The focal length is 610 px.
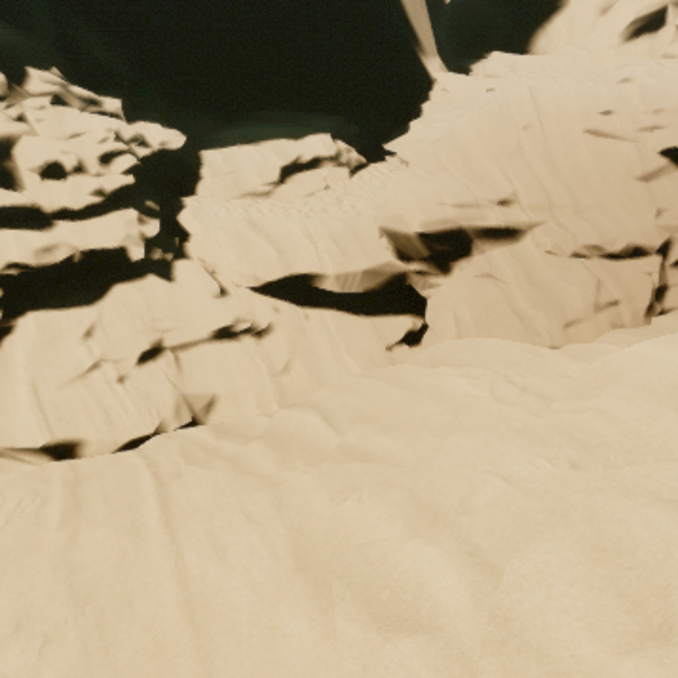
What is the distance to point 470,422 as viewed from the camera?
643 cm

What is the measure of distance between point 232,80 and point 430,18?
22.4ft

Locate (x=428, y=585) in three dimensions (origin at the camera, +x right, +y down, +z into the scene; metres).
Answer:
(0.51, 1.43, 3.36)

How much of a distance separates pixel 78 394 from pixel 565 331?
10709mm

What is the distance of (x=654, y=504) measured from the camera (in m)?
3.16

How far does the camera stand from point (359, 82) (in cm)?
2096

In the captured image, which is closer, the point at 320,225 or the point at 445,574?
the point at 445,574

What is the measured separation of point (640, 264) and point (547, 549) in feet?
49.6

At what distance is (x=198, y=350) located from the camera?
1316cm

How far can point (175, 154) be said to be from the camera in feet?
56.3

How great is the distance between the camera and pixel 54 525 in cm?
639

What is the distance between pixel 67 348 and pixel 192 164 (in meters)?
7.32

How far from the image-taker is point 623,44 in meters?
24.3

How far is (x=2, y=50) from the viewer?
49.0ft

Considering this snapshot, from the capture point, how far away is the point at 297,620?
393cm

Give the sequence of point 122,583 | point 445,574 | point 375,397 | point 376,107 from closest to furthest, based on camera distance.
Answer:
point 445,574
point 122,583
point 375,397
point 376,107

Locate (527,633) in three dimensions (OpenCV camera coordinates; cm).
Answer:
(83, 131, 259)

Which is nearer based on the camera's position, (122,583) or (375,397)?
(122,583)

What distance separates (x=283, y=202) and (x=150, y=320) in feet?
18.2

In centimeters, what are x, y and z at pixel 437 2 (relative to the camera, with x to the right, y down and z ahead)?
(310, -1083, 2270)

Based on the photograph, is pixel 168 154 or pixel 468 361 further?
pixel 168 154

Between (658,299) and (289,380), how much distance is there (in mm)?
9674

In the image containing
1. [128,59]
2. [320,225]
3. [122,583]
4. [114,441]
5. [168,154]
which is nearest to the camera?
[122,583]
